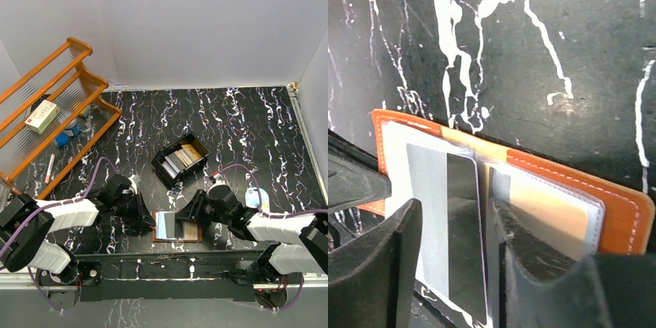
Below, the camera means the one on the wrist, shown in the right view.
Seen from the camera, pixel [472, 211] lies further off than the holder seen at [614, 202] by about 4.5 cm.
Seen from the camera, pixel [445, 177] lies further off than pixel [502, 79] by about 3.0 cm.
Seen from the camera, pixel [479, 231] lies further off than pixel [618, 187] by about 4.6 cm.
